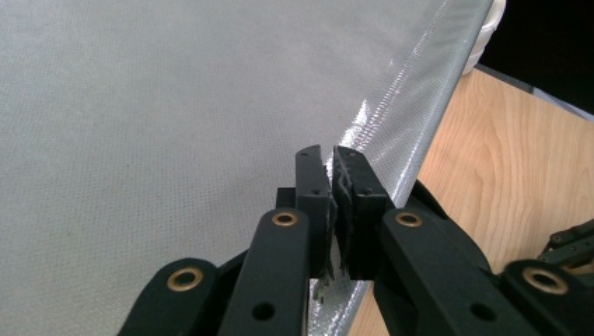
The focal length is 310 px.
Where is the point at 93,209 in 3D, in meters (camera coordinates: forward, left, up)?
(0.105, 0.071, -0.014)

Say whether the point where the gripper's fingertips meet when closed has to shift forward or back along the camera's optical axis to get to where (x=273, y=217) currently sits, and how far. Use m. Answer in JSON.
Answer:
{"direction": "back", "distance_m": 0.040}

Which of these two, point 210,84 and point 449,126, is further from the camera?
point 449,126

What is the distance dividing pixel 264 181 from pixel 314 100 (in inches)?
2.09

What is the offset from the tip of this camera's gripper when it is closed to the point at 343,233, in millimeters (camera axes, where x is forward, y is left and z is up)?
(-28, -4, -11)

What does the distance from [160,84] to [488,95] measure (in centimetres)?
47.0

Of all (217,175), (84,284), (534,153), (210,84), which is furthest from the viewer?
(534,153)

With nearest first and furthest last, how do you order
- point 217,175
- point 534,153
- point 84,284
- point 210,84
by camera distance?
point 84,284
point 217,175
point 210,84
point 534,153

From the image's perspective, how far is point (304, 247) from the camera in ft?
0.206

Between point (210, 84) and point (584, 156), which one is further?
point (584, 156)

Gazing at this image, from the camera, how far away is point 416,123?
0.129 metres

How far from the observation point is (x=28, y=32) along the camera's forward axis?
0.455ft

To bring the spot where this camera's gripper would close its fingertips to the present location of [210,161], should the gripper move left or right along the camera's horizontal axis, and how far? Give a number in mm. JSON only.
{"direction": "left", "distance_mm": 44}

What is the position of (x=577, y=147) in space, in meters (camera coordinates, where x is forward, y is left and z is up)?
(0.417, -0.388, 0.028)

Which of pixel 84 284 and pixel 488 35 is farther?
pixel 488 35

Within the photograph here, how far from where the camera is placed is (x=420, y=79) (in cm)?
14.8

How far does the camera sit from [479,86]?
0.456 m

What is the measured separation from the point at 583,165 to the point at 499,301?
1.626ft

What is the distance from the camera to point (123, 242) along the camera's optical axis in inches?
3.96

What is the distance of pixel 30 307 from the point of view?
0.289 feet

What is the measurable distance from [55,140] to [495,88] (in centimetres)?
53.4

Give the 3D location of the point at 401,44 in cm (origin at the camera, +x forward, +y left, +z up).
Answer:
(16.8, -5.8, 6.9)

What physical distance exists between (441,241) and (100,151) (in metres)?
0.119

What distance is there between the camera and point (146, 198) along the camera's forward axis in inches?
4.30

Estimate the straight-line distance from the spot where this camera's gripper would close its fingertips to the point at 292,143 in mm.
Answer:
25

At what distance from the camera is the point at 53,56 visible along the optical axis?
0.439 feet
